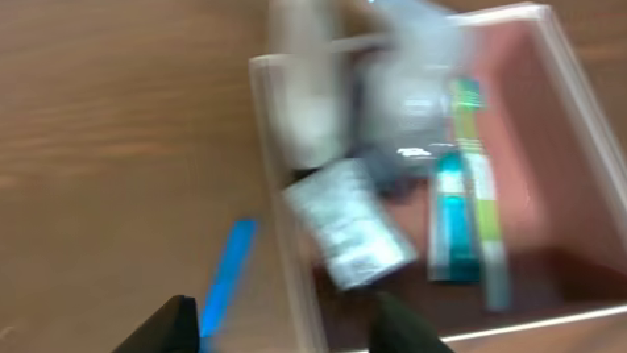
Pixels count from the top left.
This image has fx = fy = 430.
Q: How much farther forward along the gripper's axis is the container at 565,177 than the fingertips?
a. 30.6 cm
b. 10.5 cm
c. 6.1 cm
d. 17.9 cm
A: d
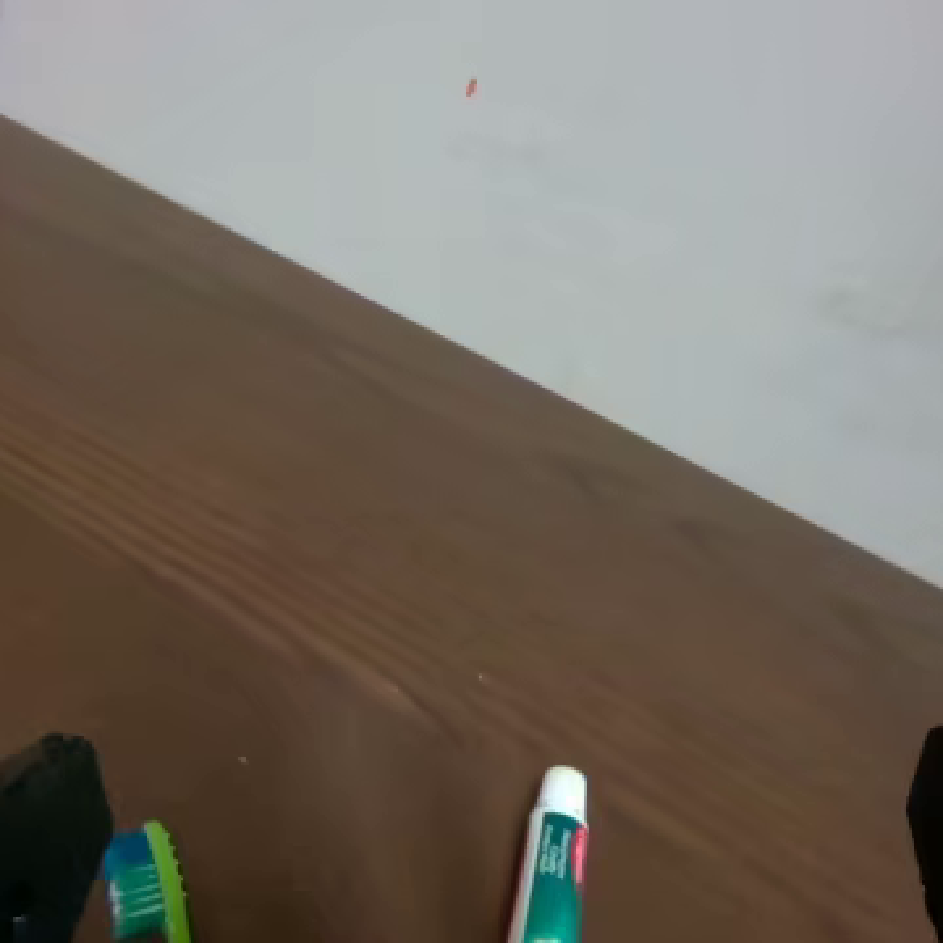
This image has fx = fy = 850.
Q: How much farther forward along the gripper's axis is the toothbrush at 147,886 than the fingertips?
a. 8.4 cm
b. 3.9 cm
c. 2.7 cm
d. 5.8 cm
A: a
